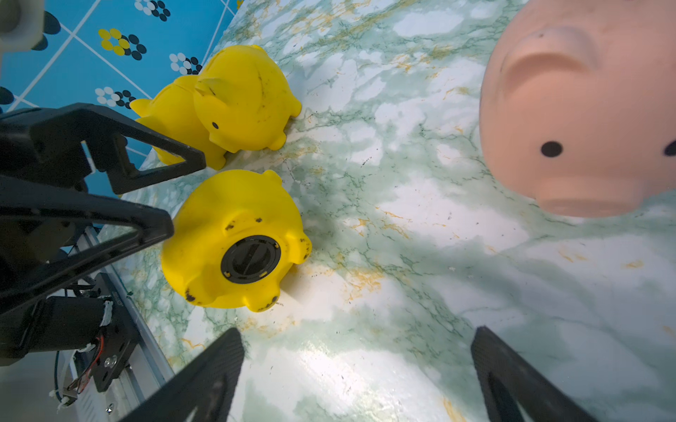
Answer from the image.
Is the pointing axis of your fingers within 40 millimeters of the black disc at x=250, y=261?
no

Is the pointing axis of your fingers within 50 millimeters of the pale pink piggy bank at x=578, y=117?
no

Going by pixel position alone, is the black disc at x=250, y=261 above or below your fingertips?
above

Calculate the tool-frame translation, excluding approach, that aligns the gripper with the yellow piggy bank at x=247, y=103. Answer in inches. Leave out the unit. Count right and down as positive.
(-4.6, -2.6)

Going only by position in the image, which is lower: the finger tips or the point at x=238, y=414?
the point at x=238, y=414

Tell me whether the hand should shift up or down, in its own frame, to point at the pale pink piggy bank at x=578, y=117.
up

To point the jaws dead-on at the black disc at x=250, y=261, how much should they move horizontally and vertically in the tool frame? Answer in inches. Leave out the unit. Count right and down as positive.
(-3.1, 1.2)

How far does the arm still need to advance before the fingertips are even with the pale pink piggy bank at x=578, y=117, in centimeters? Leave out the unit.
3.8

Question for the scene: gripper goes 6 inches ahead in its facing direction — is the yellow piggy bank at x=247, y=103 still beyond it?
yes

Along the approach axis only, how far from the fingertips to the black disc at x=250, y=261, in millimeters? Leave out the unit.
83

